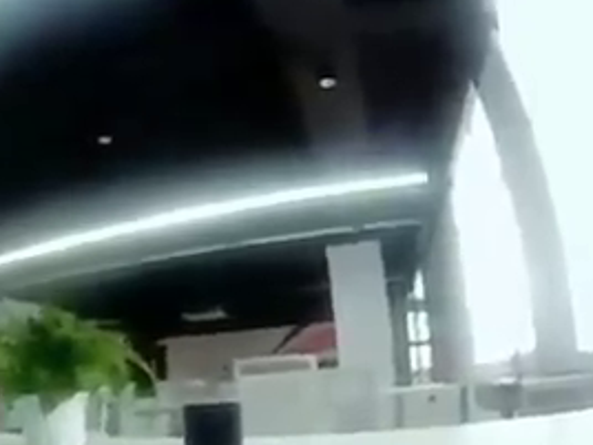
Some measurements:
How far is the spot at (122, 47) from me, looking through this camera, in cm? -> The depth is 240.2 centimeters.
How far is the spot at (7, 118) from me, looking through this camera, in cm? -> The depth is 260.6 centimeters.
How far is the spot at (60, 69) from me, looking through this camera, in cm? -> The depth is 240.5 centimeters.
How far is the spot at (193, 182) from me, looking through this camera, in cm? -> The depth is 379.3 centimeters.
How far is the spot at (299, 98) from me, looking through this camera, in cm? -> The depth is 311.3 centimeters.
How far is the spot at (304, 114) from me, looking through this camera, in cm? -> The depth is 326.2 centimeters.
